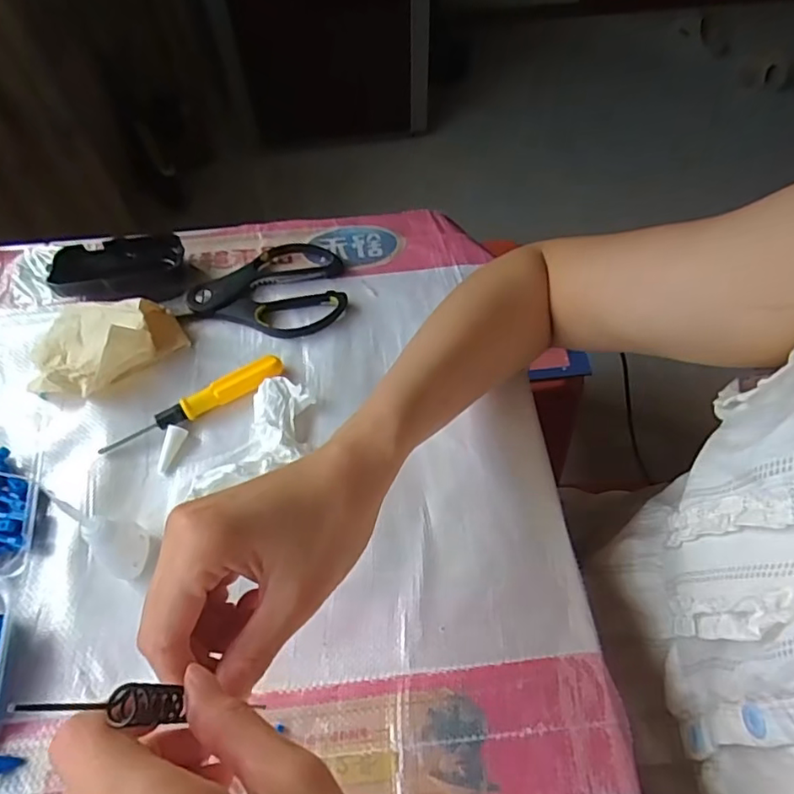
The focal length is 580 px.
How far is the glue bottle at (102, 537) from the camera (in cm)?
34.6
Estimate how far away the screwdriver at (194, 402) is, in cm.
43.5
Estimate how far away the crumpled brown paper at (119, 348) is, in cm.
44.6
